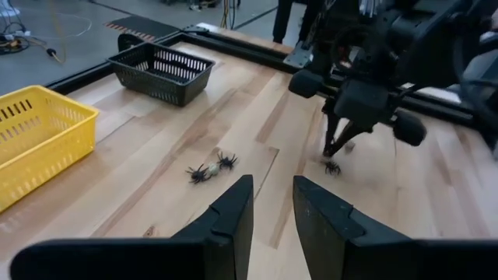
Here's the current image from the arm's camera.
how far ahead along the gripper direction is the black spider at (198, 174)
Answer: about 194 mm
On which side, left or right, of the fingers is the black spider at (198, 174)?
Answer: left
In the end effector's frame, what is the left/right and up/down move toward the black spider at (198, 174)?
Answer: 79 mm left, 94 mm down
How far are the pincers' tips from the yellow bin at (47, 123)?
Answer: about 373 mm
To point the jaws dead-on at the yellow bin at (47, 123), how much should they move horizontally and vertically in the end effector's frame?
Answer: 290 mm left, 37 mm down
